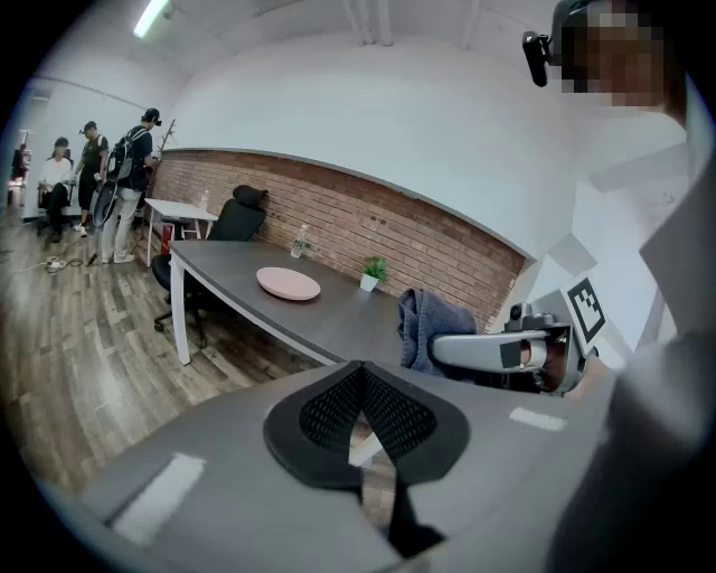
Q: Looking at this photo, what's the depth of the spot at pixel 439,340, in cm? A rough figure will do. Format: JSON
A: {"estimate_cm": 13}
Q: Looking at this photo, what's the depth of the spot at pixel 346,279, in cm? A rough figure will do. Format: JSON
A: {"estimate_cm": 111}
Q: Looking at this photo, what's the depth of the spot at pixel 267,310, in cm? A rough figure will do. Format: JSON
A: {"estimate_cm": 45}
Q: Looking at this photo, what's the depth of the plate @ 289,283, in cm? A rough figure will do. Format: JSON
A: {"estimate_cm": 68}
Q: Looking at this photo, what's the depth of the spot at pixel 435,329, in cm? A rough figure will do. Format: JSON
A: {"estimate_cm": 14}
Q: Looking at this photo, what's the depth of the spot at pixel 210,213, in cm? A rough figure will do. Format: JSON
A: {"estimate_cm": 136}
